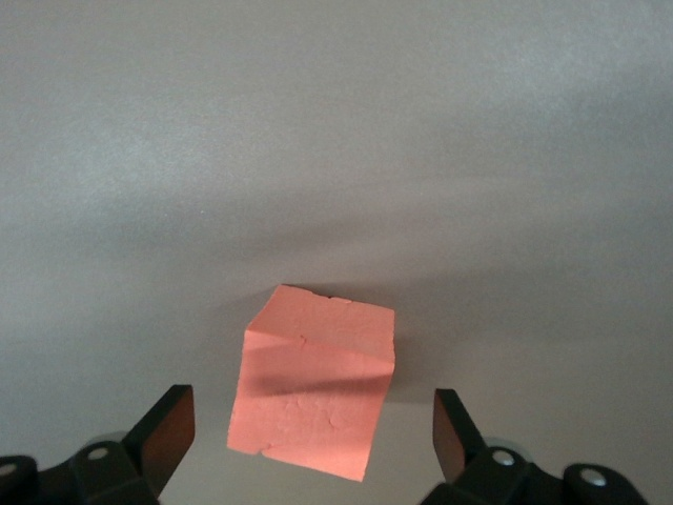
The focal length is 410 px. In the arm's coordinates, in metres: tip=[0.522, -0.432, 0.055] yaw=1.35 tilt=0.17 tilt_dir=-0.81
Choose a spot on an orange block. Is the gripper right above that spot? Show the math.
Orange block: pixel (314, 384)
Going straight down, the gripper lands at: (316, 404)
Error right in the image ≈ 0.000 m
Error up in the image ≈ 0.009 m
Image right, in the arm's axes = (cos(yaw), sin(yaw)) = (cos(1.35), sin(1.35)) = (0.219, 0.976)
Image up, in the arm's axes = (-sin(yaw), cos(yaw)) = (-0.976, 0.219)
Move = error right × image right + error up × image up = 0.000 × (0.219, 0.976) + 0.009 × (-0.976, 0.219) = (-0.009, 0.002) m
New position = tip + move = (0.522, -0.432) + (-0.009, 0.002) = (0.513, -0.430) m
Distance to move = √((-0.009)² + 0.002²) = 0.009 m
Lined up (within 0.02 m)? 0.009 < 0.02, so yes
